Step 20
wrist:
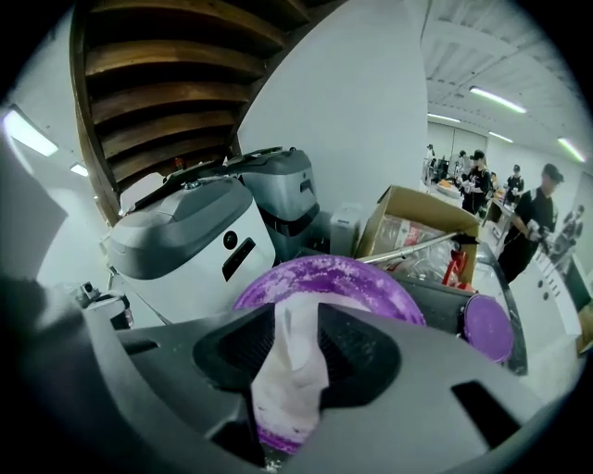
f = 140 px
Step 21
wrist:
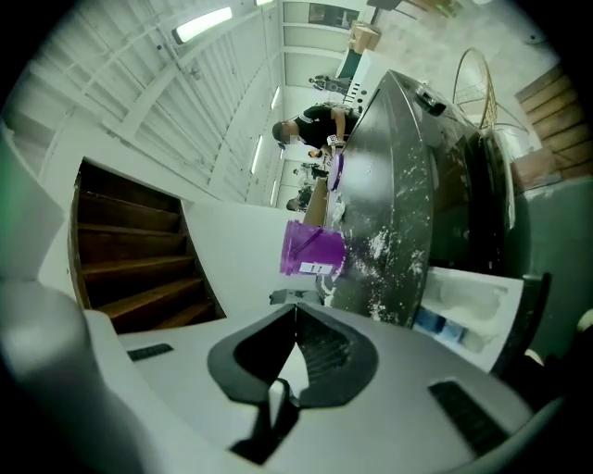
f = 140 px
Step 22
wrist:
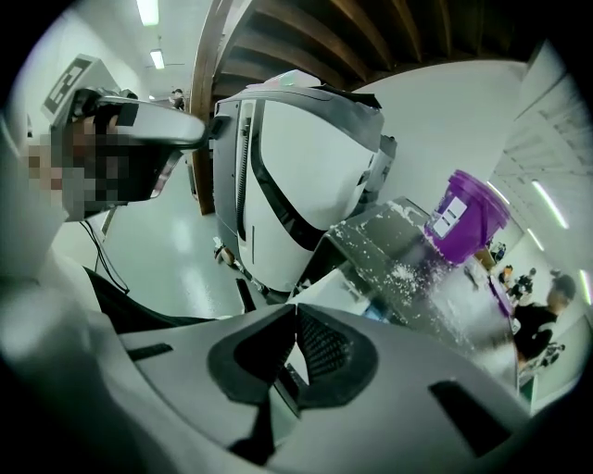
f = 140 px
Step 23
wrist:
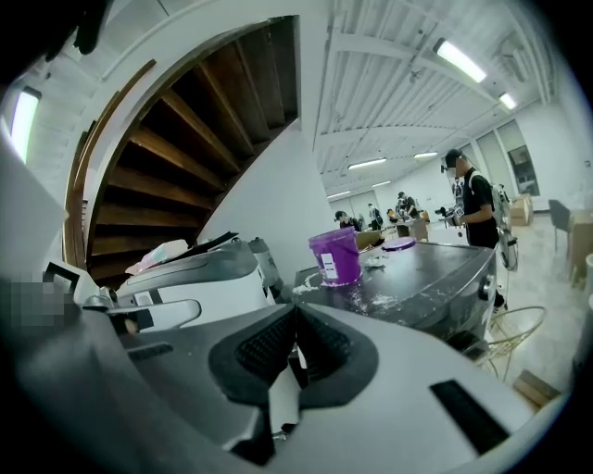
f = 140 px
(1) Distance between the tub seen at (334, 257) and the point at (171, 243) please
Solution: 629 millimetres
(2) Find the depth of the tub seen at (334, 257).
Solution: 400 millimetres
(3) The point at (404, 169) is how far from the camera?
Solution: 3468 millimetres
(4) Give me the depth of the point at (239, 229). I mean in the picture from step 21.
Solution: 1535 millimetres
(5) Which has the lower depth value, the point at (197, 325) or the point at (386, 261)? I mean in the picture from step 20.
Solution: The point at (197, 325)
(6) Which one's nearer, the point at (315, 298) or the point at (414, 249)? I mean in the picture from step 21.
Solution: The point at (414, 249)
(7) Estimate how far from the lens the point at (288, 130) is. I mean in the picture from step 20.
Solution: 1000 millimetres
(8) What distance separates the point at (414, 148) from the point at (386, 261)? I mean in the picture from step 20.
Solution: 863 millimetres
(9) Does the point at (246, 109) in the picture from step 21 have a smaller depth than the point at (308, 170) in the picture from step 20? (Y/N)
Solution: N
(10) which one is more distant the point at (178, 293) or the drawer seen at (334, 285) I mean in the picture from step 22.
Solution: The point at (178, 293)
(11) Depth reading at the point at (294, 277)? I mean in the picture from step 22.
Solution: 600 millimetres
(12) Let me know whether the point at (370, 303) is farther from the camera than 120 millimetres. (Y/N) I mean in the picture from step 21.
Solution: Y
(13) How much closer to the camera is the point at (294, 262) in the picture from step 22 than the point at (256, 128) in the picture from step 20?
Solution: 564 millimetres
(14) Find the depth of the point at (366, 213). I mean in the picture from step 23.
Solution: 4166 millimetres
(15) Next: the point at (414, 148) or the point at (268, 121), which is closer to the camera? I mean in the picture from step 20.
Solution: The point at (414, 148)
